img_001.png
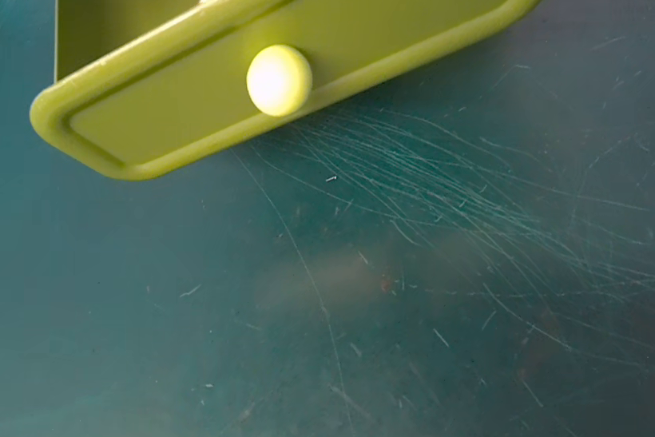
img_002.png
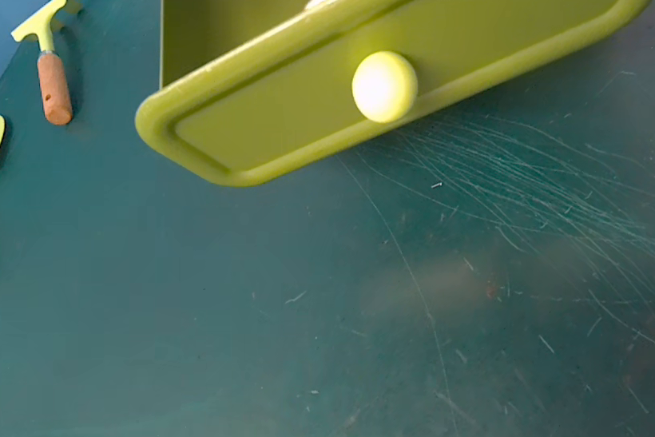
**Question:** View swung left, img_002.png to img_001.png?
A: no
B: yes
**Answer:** A

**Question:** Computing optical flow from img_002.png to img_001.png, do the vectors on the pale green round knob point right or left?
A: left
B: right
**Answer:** A

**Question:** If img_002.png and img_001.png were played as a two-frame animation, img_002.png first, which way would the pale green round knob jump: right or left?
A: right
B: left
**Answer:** B

